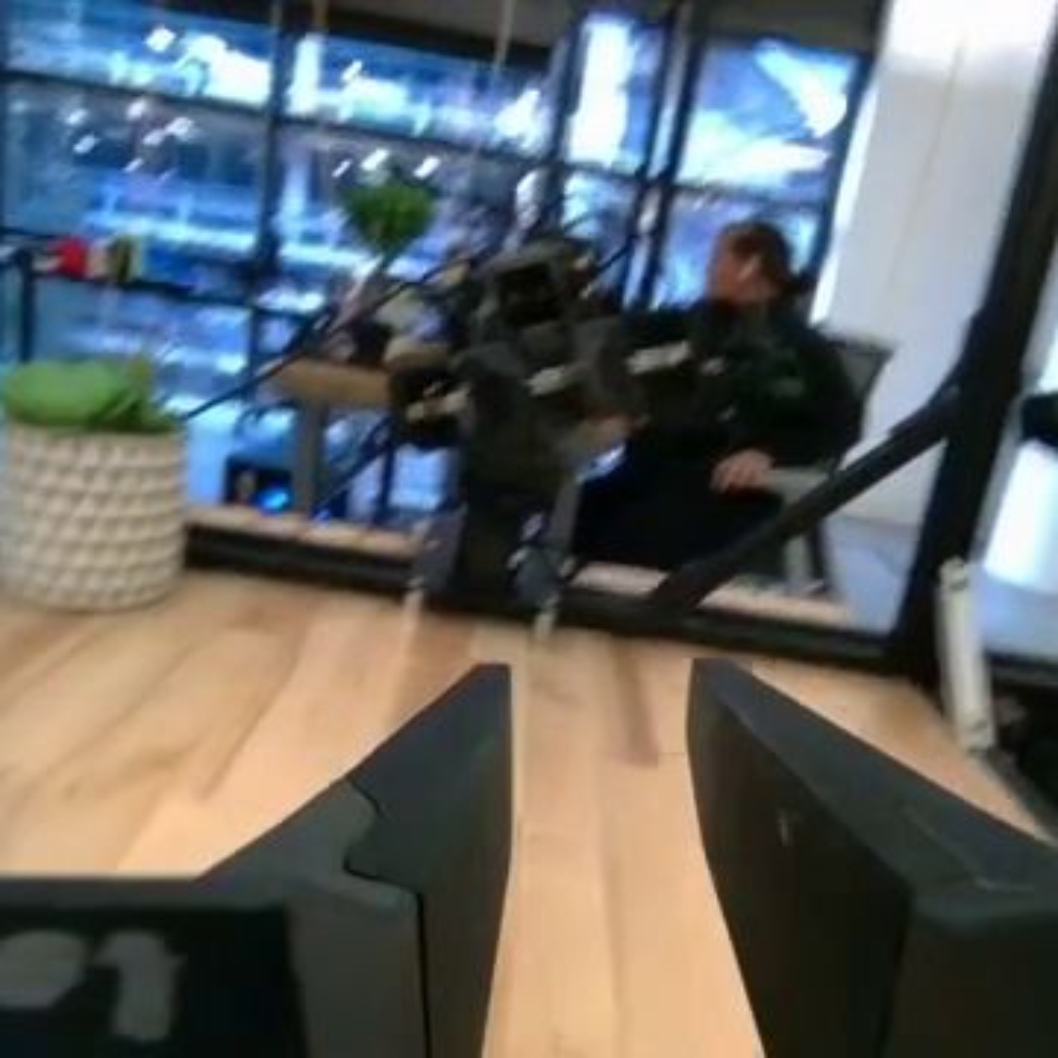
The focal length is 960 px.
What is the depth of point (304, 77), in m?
3.935
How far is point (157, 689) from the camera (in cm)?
57.7
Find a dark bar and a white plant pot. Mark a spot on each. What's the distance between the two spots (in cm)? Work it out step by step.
Dark bar: at (991, 368), depth ≈ 75.0 cm
White plant pot: at (89, 486), depth ≈ 64.7 cm
Difference across the image ≈ 67.4 cm
Depth difference = 75.0 − 64.7 = 10.3 cm
Distance = √(difference across the image² + depth difference²) = √(67.4² + 10.3²) = 68.2 cm
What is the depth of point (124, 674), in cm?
59.2
